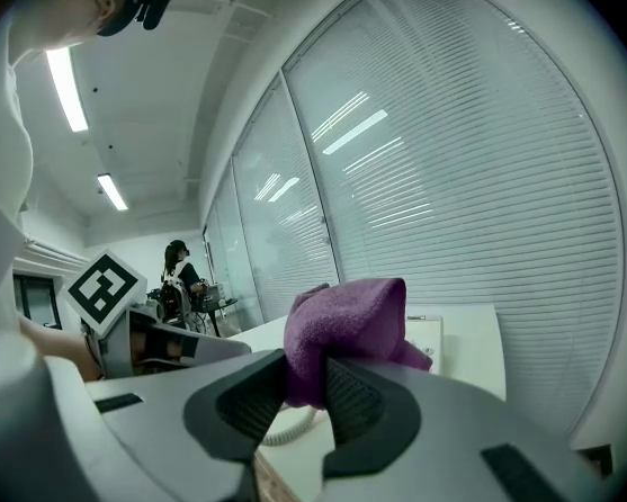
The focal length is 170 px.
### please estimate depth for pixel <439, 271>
About 51.2 centimetres.

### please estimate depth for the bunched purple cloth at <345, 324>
About 8.5 centimetres.

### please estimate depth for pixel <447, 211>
About 47.4 centimetres.

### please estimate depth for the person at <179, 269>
About 140.6 centimetres.

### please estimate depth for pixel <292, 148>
About 97.2 centimetres.

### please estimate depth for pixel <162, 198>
About 342.6 centimetres.

